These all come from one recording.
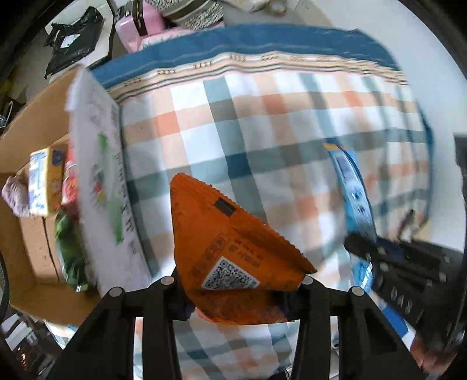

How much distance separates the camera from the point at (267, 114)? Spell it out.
Eighteen centimetres
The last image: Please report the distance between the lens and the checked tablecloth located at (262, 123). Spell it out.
Eighteen centimetres
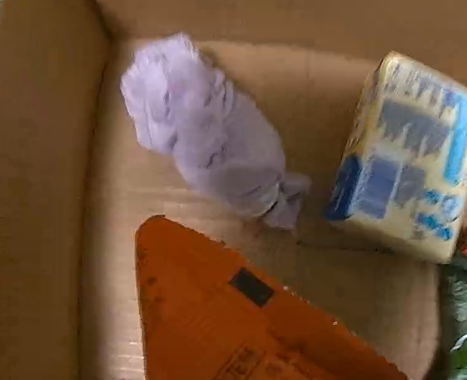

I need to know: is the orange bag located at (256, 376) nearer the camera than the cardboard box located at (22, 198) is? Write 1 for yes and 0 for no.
1
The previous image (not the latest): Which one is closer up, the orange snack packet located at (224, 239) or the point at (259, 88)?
The orange snack packet located at (224, 239)
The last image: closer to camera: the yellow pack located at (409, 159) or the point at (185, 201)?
The yellow pack located at (409, 159)
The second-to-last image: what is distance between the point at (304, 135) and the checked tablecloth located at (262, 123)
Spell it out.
Five centimetres
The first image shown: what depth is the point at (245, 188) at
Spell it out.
Eighteen centimetres
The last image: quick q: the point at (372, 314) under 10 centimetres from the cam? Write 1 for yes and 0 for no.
0
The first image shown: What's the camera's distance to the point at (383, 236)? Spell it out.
Twenty-two centimetres
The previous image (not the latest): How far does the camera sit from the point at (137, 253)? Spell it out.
Fifteen centimetres
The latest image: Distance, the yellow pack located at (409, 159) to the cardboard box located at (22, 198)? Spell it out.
Seventeen centimetres
